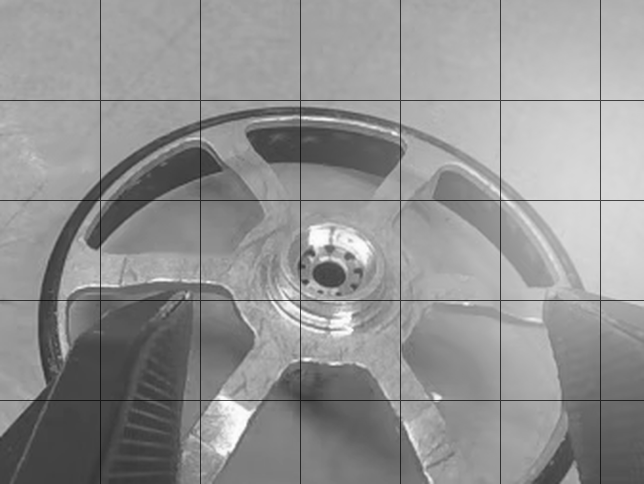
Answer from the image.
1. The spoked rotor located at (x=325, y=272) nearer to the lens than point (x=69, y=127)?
Yes
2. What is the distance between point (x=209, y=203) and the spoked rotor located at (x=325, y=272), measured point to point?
Straight line: 37 millimeters.
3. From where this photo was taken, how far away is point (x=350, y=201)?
Depth: 148 millimeters.
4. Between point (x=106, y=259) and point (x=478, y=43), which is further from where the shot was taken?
I'd go with point (x=478, y=43).
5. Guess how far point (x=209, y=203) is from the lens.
It's about 148 millimeters away.
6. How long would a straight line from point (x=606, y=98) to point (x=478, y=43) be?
Roughly 36 millimeters in a straight line.
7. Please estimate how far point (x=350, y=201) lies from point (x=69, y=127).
About 59 millimeters apart.
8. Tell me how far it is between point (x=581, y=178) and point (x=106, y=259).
It comes to 114 millimeters.
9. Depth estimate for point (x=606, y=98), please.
195 millimeters, roughly.
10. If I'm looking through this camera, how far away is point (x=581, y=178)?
180 millimeters, roughly.
